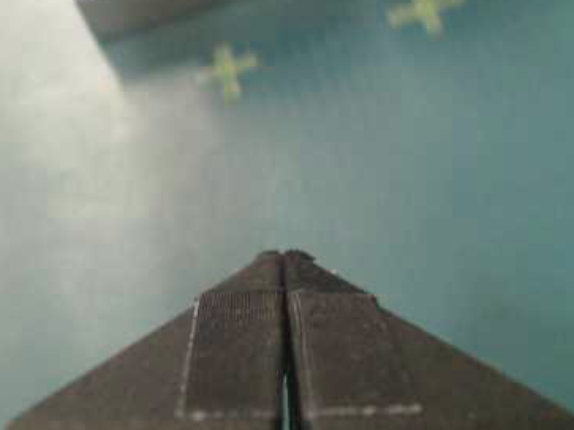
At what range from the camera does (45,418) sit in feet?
0.297

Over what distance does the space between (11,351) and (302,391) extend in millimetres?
222

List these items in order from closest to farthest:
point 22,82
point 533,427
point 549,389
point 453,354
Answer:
1. point 533,427
2. point 453,354
3. point 549,389
4. point 22,82

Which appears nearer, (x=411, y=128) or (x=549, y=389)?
(x=549, y=389)

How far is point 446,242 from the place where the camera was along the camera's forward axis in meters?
0.290

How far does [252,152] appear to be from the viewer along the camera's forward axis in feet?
1.087

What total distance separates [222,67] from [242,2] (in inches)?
1.32

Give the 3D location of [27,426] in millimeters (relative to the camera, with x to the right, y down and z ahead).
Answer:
(-23, 18, 89)

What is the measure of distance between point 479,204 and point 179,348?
197 millimetres

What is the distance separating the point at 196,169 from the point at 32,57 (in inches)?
3.93

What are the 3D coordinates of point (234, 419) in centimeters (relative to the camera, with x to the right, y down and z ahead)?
(-0.5, 1.9, 9.3)

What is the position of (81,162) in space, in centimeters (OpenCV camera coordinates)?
(-7.0, -1.8, 34.9)

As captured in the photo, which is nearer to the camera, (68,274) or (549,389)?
(549,389)

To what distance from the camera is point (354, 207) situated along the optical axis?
1.003ft

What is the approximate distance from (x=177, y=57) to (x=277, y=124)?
55 millimetres

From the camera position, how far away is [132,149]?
346mm

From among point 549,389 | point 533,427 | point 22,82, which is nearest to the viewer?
point 533,427

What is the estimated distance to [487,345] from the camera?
0.875 feet

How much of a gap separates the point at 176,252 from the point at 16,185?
72 mm

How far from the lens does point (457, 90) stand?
0.324 metres

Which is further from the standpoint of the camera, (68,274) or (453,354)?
(68,274)

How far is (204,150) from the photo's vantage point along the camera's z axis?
0.337m

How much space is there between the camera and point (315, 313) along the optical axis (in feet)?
0.410
